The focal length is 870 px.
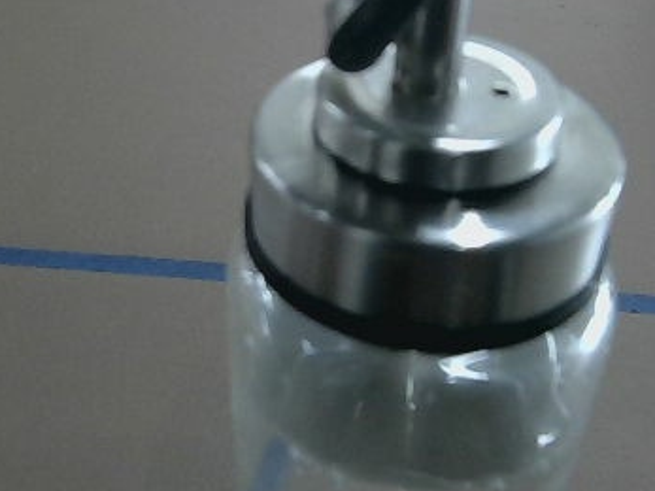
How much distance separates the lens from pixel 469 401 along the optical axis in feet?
0.380

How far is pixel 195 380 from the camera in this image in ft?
0.978

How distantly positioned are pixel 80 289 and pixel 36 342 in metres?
0.029

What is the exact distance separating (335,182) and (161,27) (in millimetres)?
412

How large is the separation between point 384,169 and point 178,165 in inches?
11.69

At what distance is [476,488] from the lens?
0.124m

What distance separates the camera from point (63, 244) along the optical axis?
347 mm

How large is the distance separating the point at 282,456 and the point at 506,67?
65mm

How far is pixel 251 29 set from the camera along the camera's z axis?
496 mm

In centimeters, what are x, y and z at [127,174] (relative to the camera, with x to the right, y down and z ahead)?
(-8.8, -3.1, 38.4)

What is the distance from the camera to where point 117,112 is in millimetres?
423

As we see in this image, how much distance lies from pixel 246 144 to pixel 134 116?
0.192ft

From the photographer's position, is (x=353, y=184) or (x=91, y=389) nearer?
(x=353, y=184)

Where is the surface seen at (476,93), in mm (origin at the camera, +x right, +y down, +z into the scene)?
(19, -20, 113)

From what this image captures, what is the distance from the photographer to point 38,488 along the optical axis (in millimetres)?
263

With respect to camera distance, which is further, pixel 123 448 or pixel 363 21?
pixel 123 448

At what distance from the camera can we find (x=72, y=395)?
0.952 ft

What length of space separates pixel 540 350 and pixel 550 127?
29 millimetres

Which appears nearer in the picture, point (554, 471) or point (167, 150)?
point (554, 471)

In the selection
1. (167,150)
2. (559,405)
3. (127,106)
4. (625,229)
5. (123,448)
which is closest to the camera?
(559,405)

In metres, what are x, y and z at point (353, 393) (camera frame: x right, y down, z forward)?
(0.004, 0.020, 0.117)

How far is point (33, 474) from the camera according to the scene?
0.873 feet

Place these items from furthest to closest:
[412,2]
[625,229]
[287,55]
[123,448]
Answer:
[287,55]
[625,229]
[123,448]
[412,2]
